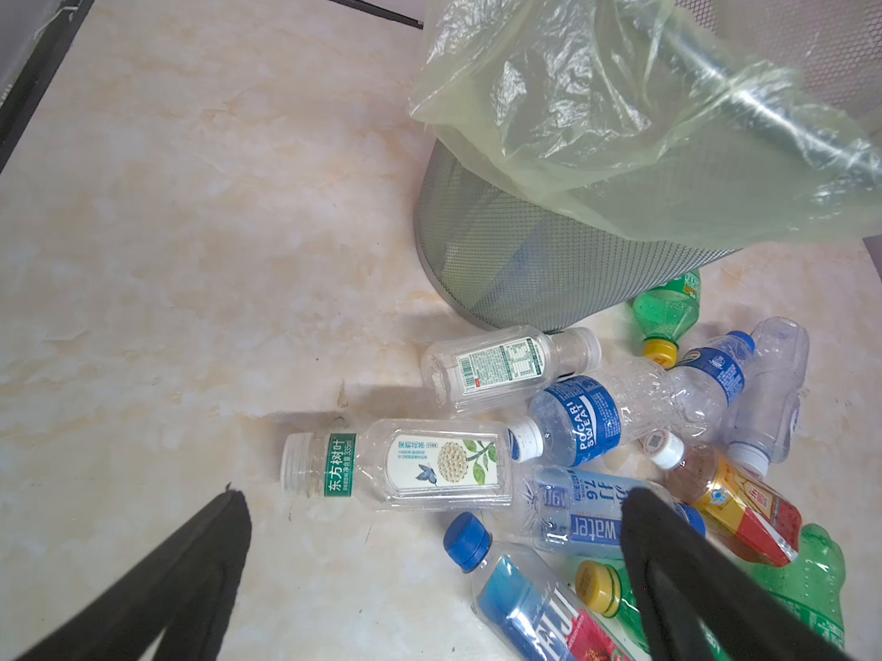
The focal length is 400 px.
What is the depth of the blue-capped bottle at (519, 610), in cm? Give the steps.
True span ≈ 5.5 cm
Edge pixels: (495, 633), (557, 575)
Span in pixels = √((557 - 495)² + (633 - 575)²) = 85 px
Depth = focal length × true span / span in pixels = 400 × 5.5 / 85 = 25.9 cm
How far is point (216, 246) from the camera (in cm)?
34.5
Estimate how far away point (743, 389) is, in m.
0.418
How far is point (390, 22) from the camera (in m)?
0.512
